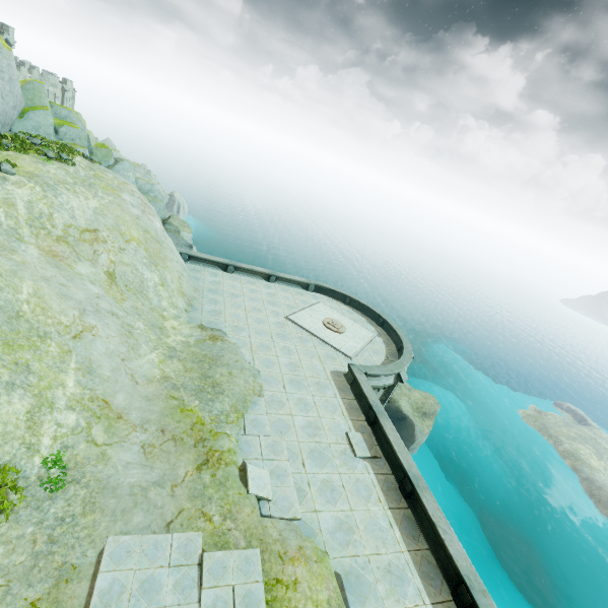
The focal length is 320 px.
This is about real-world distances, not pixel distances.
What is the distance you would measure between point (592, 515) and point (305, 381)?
1479 inches

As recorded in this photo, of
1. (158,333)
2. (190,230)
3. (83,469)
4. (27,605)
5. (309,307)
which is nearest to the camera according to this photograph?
(27,605)

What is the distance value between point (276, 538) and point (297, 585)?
1299 millimetres

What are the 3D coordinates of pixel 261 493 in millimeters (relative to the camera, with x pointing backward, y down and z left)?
(-11019, 6506, 1462)

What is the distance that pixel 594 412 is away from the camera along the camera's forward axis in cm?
7569

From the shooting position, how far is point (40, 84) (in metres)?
20.5

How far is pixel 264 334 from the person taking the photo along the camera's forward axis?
20.7 m

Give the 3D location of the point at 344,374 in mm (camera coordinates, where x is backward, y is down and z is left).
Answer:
(-19938, 4332, -2489)

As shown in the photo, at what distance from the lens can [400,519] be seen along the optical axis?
12508 mm

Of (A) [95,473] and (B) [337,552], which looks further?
(B) [337,552]

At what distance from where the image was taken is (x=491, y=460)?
37398 mm

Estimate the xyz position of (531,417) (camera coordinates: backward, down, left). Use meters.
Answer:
(-44.85, 15.73, -31.33)

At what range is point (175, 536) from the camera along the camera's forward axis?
878cm

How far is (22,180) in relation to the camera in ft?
49.1

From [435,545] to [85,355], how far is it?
1465 cm

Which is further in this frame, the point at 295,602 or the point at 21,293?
the point at 21,293

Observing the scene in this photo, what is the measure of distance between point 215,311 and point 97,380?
982 centimetres

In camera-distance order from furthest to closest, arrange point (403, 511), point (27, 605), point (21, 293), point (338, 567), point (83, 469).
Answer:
point (403, 511) → point (21, 293) → point (338, 567) → point (83, 469) → point (27, 605)

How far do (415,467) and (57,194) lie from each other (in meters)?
20.9

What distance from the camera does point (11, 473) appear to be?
8.58m

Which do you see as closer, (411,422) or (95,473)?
(95,473)

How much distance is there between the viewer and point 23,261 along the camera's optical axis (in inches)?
474

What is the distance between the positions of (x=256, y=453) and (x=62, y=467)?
626 cm
